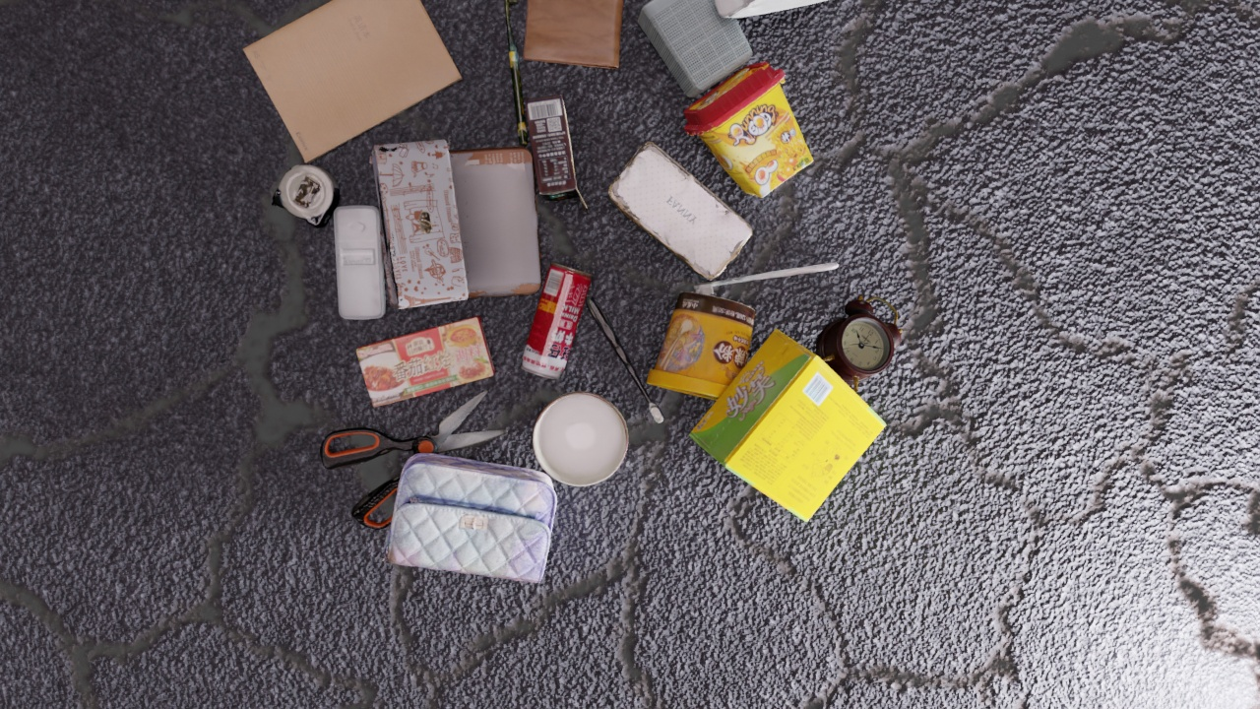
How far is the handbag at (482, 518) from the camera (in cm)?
108.4
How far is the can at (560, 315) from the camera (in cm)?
108.2
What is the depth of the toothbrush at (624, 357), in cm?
111.0
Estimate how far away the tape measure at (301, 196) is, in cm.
106.4
